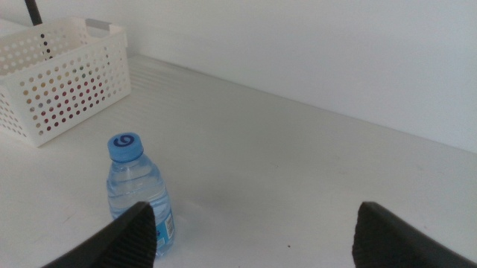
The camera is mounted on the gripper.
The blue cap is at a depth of 321 mm.
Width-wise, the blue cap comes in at 29 mm.
